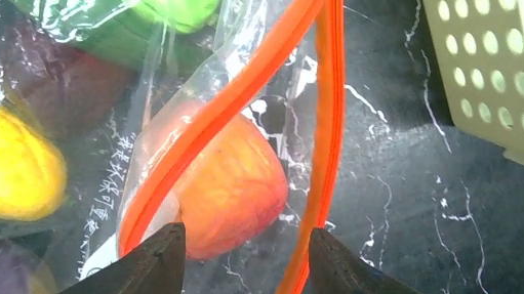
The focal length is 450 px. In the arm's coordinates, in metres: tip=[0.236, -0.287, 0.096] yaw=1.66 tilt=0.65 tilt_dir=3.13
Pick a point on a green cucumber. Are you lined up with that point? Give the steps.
Green cucumber: pixel (101, 0)
Going straight down, the gripper lands at: (241, 220)
Offset right in the image ≈ -0.049 m
Offset up in the image ≈ 0.080 m
Image right, in the arm's axes = (cos(yaw), sin(yaw)) = (cos(1.66), sin(1.66)) = (-0.089, 0.996)
Image up, in the arm's axes = (-sin(yaw), cos(yaw)) = (-0.996, -0.089)
Move = offset right × image right + offset up × image up = -0.049 × (-0.089, 0.996) + 0.080 × (-0.996, -0.089) = (-0.075, -0.056) m
Goal = tip + move = (0.236, -0.287) + (-0.075, -0.056) = (0.161, -0.343) m
Distance to move = √((-0.075)² + (-0.056)²) = 0.094 m
Lined up (within 0.02 m)? 0.094 ≥ 0.02, so no
